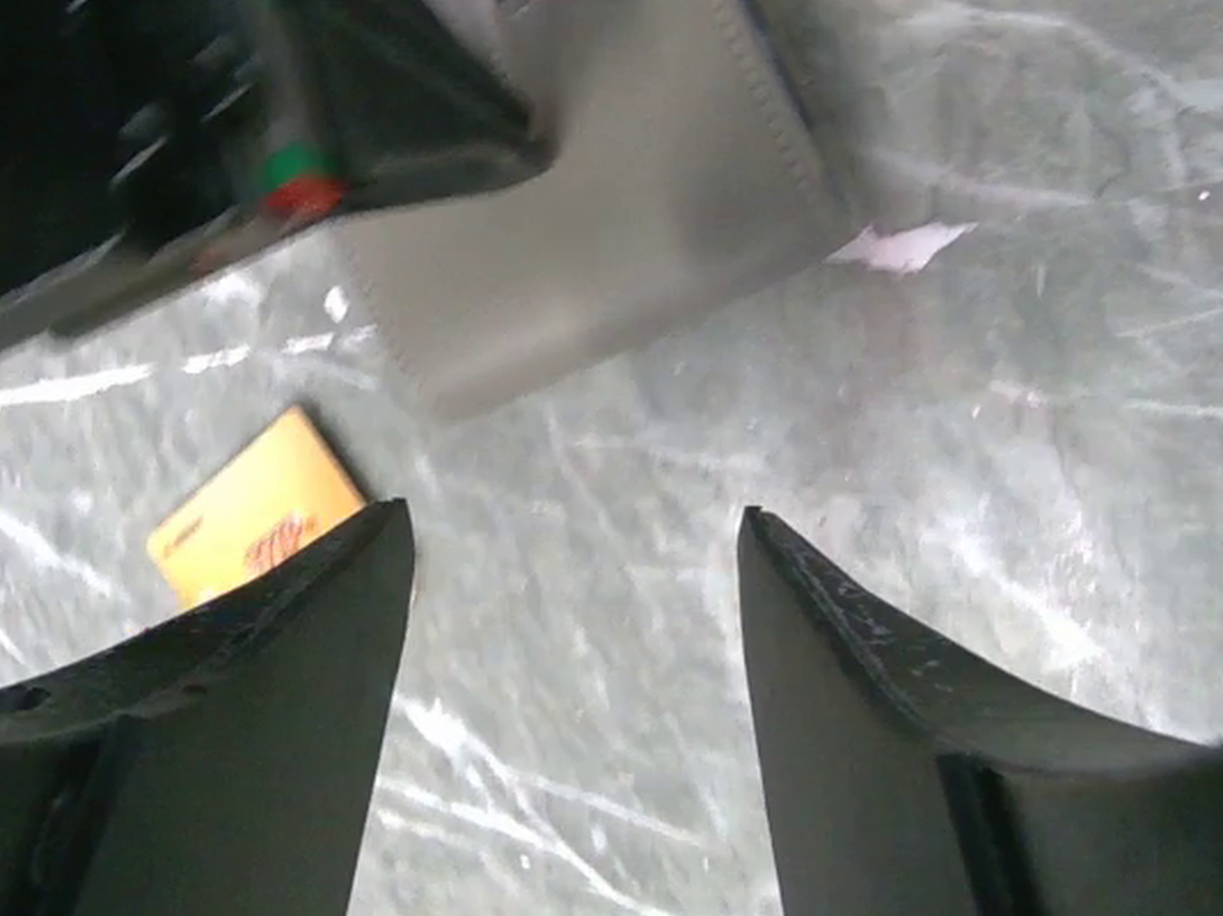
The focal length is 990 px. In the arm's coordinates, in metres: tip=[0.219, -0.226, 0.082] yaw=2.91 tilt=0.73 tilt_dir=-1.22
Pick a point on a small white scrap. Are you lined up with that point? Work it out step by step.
Small white scrap: at (894, 243)
Spot straight below the gripper: (737, 406)
Offset right in the image ≈ 0.030 m
Offset up in the image ≈ 0.037 m
Image right, in the arm's axes = (cos(yaw), sin(yaw)) = (cos(2.91), sin(2.91)) = (-0.973, 0.230)
Image up, in the arm's axes = (-sin(yaw), cos(yaw)) = (-0.230, -0.973)
Move = offset right · image right + offset up · image up = 0.030 · (-0.973, 0.230) + 0.037 · (-0.230, -0.973) = (-0.038, -0.029) m
Target = tip + move = (0.219, -0.226) + (-0.038, -0.029) = (0.181, -0.255) m
Distance to move = √((-0.038)² + (-0.029)²) = 0.048 m
Lined up (within 0.02 m)? 0.048 ≥ 0.02, so no
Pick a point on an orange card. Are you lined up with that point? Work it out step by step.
Orange card: at (253, 507)
Spot straight below the gripper: (737, 406)
Offset right in the image ≈ -0.137 m
Offset up in the image ≈ -0.046 m
Image right, in the arm's axes = (cos(yaw), sin(yaw)) = (cos(2.91), sin(2.91)) = (-0.973, 0.230)
Image up, in the arm's axes = (-sin(yaw), cos(yaw)) = (-0.230, -0.973)
Move = offset right · image right + offset up · image up = -0.137 · (-0.973, 0.230) + (-0.046) · (-0.230, -0.973) = (0.144, 0.013) m
Target = tip + move = (0.219, -0.226) + (0.144, 0.013) = (0.363, -0.213) m
Distance to move = √(0.144² + 0.013²) = 0.145 m
Lined up (within 0.02 m)? 0.145 ≥ 0.02, so no
